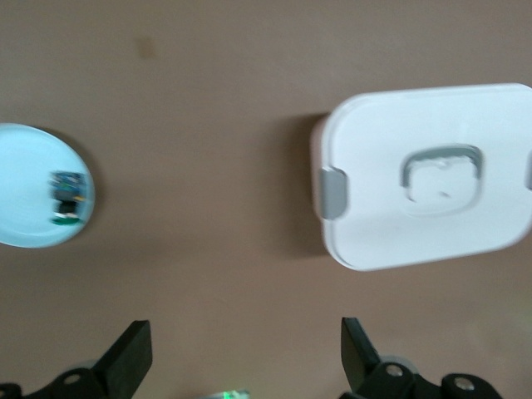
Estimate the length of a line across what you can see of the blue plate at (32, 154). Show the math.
True size ≈ 17.3 cm
Edges: (47, 133), (47, 246)
Size in the image = 246 − 133 = 113 px
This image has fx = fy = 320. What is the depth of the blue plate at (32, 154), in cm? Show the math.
Distance from the camera = focal length × true size / size in the image = 320 × 17.3 / 113 = 49.0 cm
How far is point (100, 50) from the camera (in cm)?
45.9
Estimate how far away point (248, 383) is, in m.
0.649
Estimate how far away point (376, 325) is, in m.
0.665
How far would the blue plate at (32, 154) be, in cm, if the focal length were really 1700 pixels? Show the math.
Distance from the camera = focal length × true size / size in the image = 1700 × 17.3 / 113 = 260.3 cm
